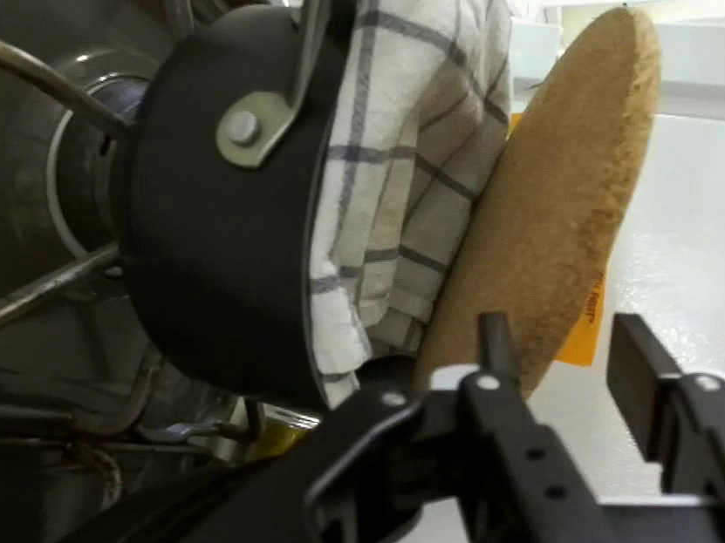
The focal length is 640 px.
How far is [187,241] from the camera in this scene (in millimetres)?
219

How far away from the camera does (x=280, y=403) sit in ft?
0.811

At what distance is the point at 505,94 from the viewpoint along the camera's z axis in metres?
0.273

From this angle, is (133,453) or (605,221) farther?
(133,453)

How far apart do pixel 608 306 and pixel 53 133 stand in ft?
1.119

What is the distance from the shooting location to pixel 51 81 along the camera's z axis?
0.700 feet

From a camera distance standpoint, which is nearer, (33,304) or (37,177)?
(33,304)

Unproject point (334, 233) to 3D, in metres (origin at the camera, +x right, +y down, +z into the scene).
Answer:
(-0.008, -0.012, 0.206)

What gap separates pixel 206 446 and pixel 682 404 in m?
0.308

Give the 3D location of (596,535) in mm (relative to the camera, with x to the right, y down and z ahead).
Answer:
(28, 32, 74)

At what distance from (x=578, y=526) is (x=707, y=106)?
0.456 m

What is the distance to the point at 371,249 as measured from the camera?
8.94 inches

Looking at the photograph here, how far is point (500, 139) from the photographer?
0.274 m

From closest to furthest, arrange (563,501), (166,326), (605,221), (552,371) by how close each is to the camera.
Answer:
1. (563,501)
2. (605,221)
3. (166,326)
4. (552,371)

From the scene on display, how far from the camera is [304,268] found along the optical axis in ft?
0.662

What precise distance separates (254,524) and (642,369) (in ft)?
0.296

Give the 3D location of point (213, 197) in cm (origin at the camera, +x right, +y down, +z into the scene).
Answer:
(-4.7, -2.3, 21.2)

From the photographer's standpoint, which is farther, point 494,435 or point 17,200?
point 17,200

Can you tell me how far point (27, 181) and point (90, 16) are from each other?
0.073 meters

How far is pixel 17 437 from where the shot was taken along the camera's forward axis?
0.856ft

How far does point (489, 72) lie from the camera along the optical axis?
0.852ft

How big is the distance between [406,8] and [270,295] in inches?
4.04

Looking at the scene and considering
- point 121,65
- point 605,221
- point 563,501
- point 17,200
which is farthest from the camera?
point 121,65
